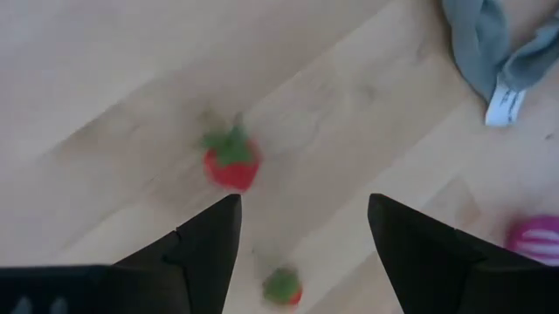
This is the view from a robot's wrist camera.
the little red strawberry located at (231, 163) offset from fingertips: left: 3.6 cm, up: 0.3 cm, forward: 4.0 cm
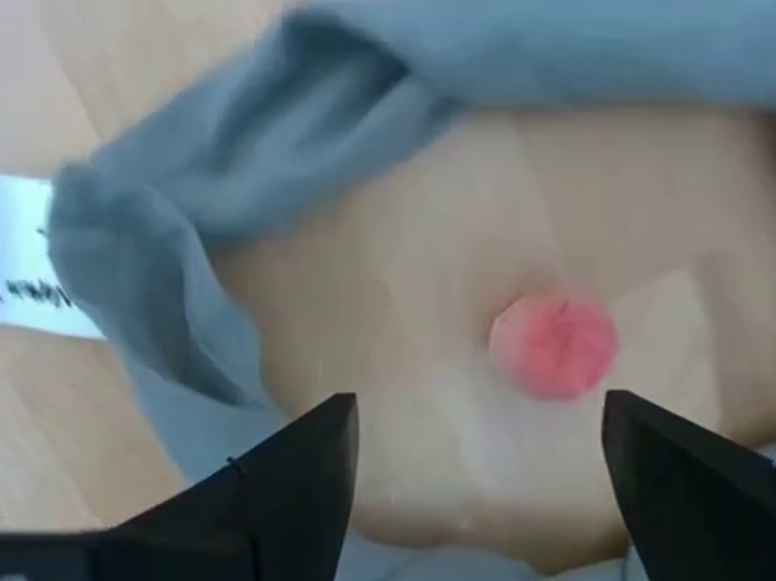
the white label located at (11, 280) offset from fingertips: left: 10.9 cm, up: 1.7 cm, forward: 3.3 cm
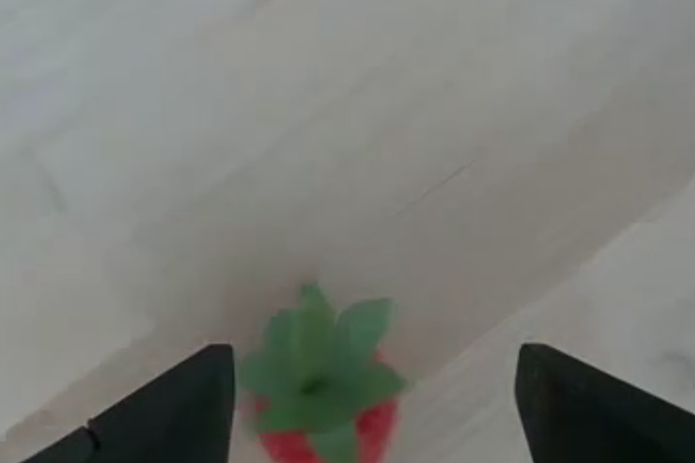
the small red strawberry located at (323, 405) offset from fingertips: left: 1.0 cm, down: 1.9 cm, forward: 2.1 cm
